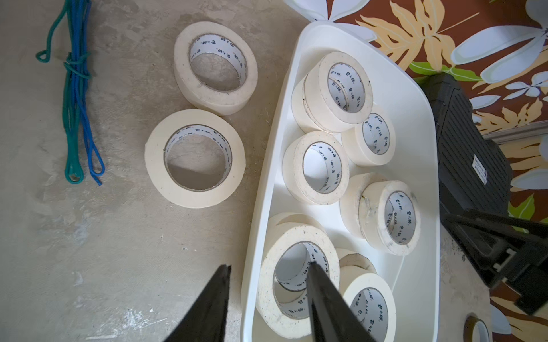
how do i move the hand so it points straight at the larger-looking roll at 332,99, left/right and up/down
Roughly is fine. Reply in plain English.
92 mm to the right and 44 mm up in the tool frame.
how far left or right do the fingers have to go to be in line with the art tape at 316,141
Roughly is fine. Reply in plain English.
From here, 74 mm to the right.
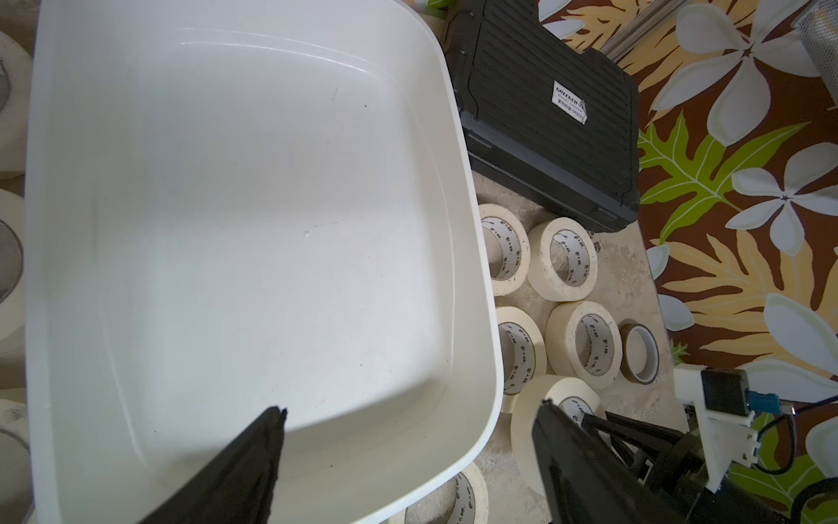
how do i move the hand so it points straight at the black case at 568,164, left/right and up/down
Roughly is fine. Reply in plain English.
214 mm to the right and 11 mm up in the tool frame.
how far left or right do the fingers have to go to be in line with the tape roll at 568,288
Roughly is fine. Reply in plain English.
From here, 221 mm to the right.
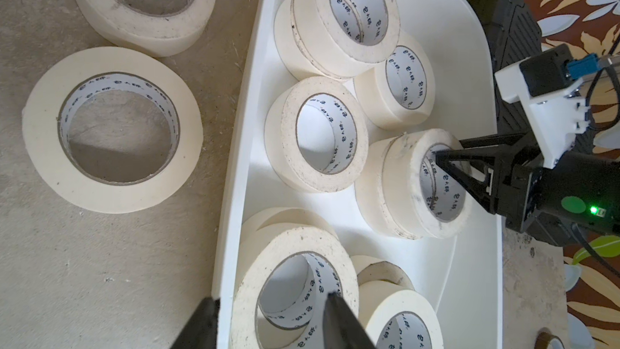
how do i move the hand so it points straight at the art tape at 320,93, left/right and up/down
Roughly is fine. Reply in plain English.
47 mm to the right and 1 mm up in the tool frame.
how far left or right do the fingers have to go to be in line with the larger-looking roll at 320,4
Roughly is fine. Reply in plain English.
From here, 42 mm to the right.
